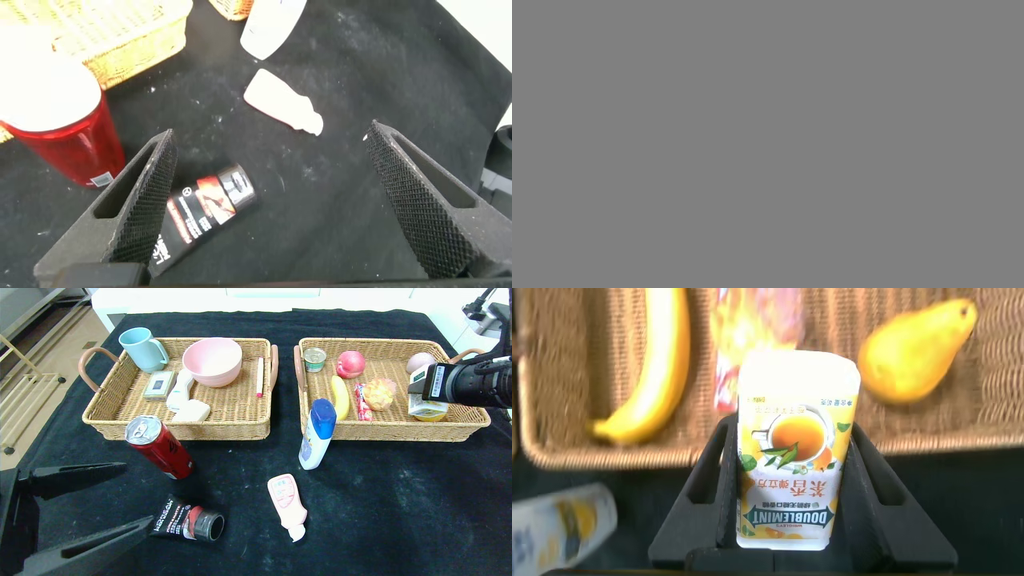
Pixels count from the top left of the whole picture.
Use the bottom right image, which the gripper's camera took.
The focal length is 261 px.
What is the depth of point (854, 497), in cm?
8.8
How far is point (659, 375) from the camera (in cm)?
22.5
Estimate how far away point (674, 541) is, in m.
0.06
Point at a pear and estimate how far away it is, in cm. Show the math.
Position in the image: (911, 356)
Edge pixels: (893, 318), (946, 372)
Apparent size = sqrt((946 - 893)**2 + (372 - 318)**2) = 76 px
Real size ~ 5.6 cm
Distance from the camera = focal length * real size / apparent size = 261 * 5.6 / 76 = 19.2 cm
